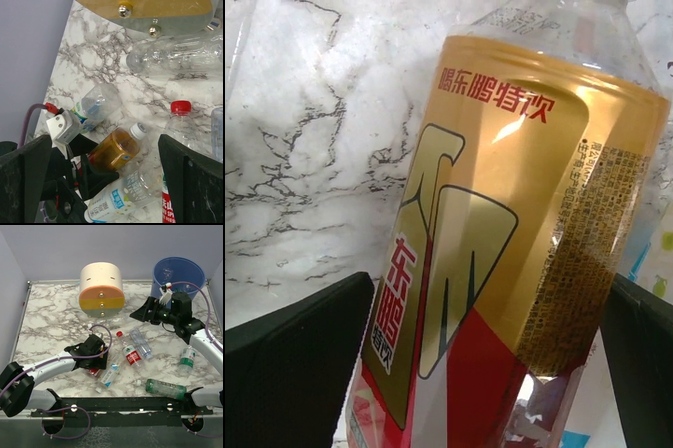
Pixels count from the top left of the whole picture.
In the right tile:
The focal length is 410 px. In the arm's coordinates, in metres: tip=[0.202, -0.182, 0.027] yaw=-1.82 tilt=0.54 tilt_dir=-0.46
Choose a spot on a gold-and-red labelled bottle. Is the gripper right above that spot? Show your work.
Gold-and-red labelled bottle: pixel (513, 215)
Spot straight below the gripper: (482, 279)
Offset right in the picture ≈ 0.003 m
Offset up in the picture ≈ 0.041 m
Picture right, in the arm's axes = (cos(yaw), sin(yaw)) = (cos(-1.82), sin(-1.82)) = (-0.247, -0.969)
Picture up, in the arm's axes = (-sin(yaw), cos(yaw)) = (0.969, -0.247)
Move = offset right * picture right + offset up * picture up = 0.003 * (-0.247, -0.969) + 0.041 * (0.969, -0.247) = (0.039, -0.013) m
Goal = tip + move = (0.202, -0.182) + (0.039, -0.013) = (0.241, -0.195) m
Distance to move = sqrt(0.039^2 + (-0.013)^2) = 0.041 m
Lined up (within 0.02 m)? 0.041 >= 0.02, so no
